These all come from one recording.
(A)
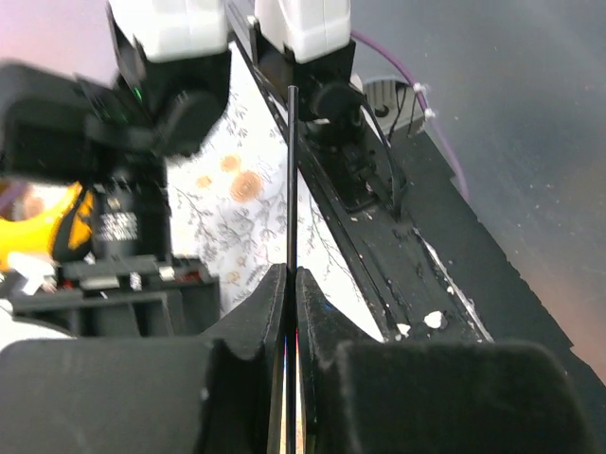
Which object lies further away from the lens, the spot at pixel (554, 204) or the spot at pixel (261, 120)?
The spot at pixel (261, 120).

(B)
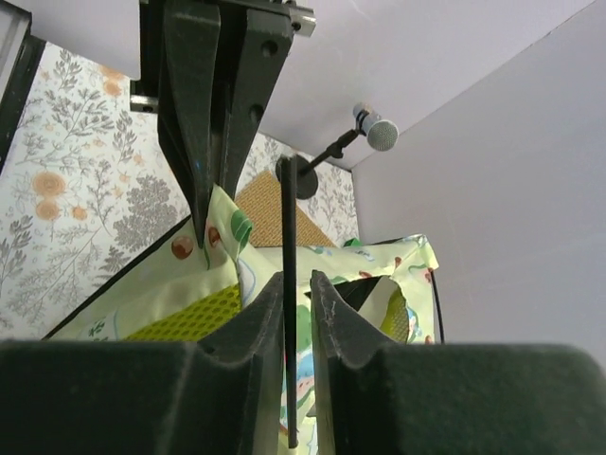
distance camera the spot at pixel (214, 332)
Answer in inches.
Approx. 3.4 inches.

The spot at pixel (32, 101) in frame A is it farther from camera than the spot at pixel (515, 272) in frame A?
No.

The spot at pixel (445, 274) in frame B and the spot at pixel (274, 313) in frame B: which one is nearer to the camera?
The spot at pixel (274, 313) in frame B.

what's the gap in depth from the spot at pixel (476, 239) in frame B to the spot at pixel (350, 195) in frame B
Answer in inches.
Approx. 10.4 inches.

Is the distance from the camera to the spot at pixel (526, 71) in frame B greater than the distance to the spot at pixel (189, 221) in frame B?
Yes.

